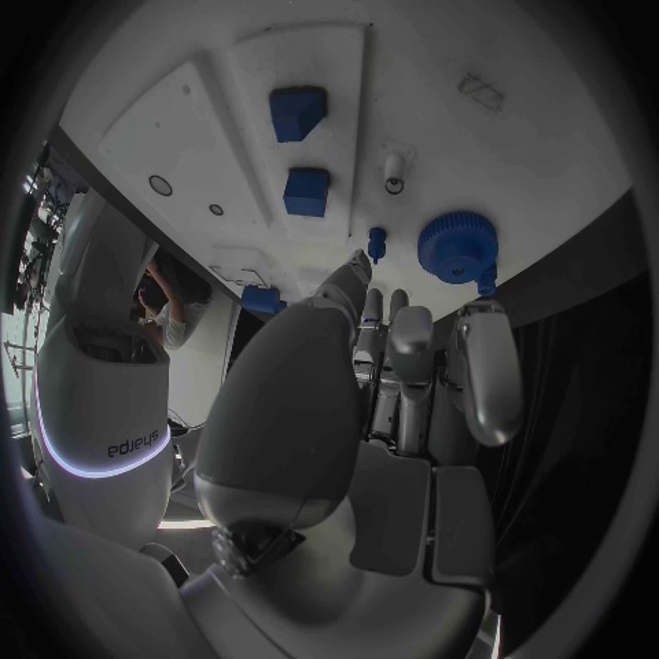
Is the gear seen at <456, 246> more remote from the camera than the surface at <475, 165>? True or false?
True
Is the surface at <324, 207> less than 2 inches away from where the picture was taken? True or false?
False
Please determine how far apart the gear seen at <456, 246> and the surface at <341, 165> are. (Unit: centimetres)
It's about 8.3 centimetres.
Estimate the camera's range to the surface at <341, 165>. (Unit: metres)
The camera is 0.083 metres from the surface at <341, 165>.
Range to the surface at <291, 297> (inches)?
The camera is 12.6 inches from the surface at <291, 297>.
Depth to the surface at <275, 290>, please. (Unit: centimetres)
I'd say 29.0 centimetres.
